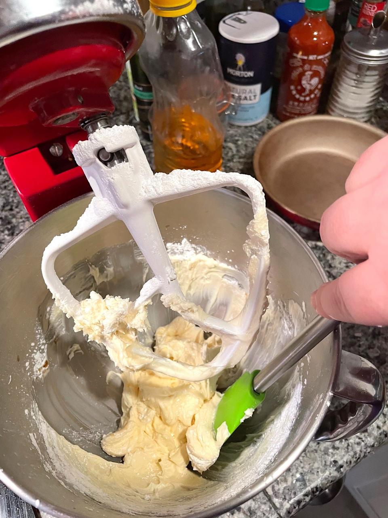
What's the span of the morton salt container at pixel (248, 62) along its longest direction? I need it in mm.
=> around 120 mm
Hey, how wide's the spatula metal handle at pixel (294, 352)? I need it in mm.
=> around 13 mm
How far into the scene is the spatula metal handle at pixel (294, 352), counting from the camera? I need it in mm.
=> around 404 mm
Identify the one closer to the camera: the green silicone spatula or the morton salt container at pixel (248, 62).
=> the green silicone spatula
